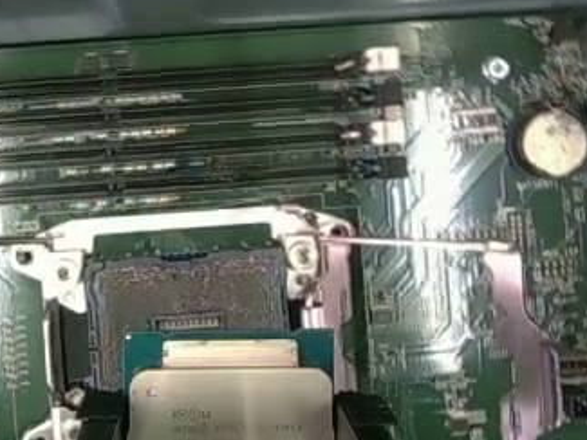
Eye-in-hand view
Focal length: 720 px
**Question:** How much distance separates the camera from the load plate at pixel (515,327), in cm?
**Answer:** 23.5

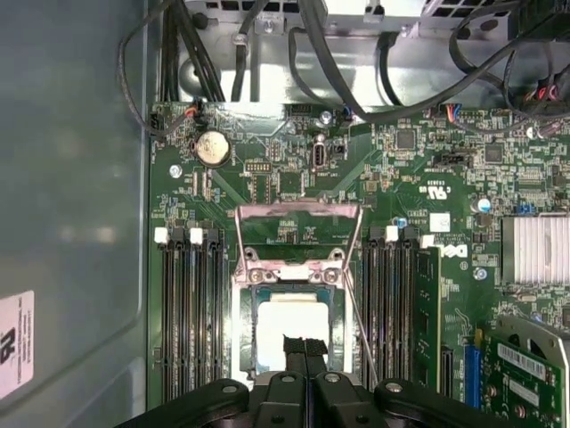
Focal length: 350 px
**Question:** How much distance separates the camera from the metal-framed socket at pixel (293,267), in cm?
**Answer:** 21.9

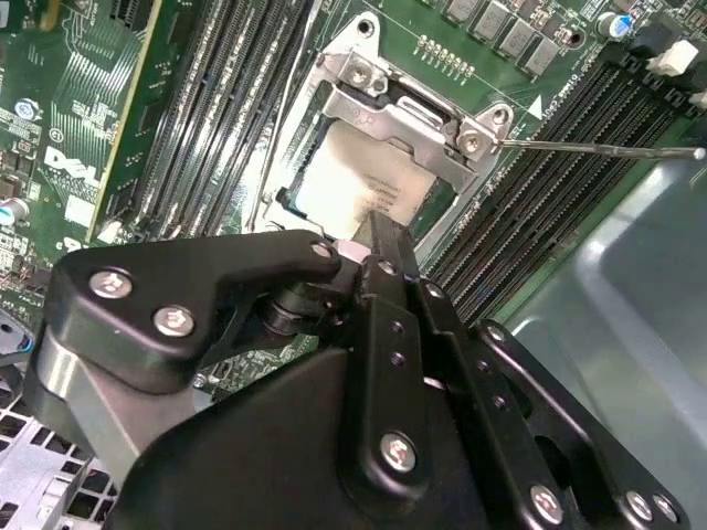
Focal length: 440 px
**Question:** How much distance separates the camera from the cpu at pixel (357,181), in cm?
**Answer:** 16.4

